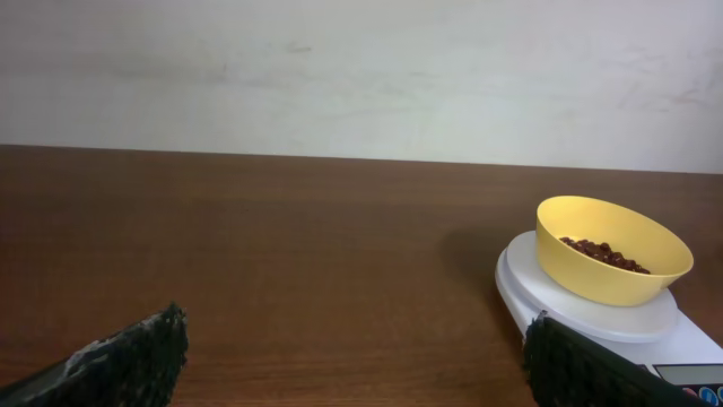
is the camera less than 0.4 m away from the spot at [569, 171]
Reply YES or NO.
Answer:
NO
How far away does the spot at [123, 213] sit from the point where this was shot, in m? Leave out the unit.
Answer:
0.436
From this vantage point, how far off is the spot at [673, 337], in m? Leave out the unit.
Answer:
0.298
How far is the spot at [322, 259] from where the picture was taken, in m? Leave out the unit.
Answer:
0.390
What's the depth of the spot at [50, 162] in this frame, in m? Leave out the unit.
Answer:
0.533
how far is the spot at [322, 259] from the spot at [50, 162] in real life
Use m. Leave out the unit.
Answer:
0.456
